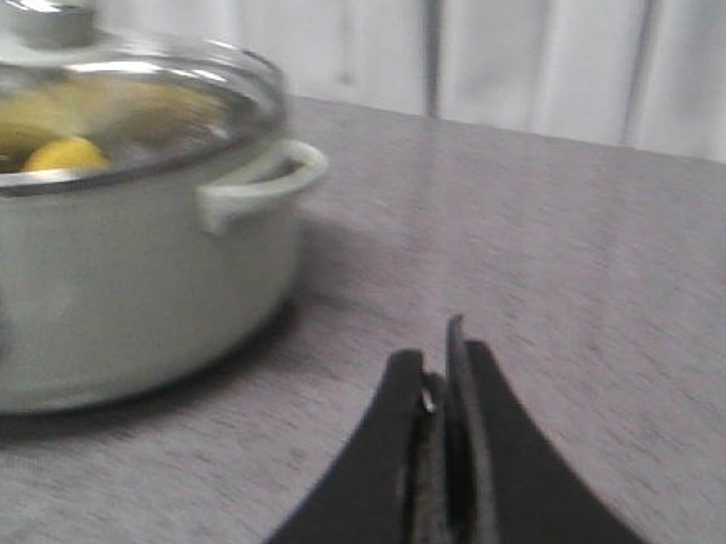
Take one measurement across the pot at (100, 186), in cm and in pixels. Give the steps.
Actual size ≈ 19.1 cm
Opposite edges: (112, 34), (112, 397)
Size in the image = 397 - 34 = 363 px
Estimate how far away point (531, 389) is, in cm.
45.2
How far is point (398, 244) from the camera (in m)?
0.593
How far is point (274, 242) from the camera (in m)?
0.445
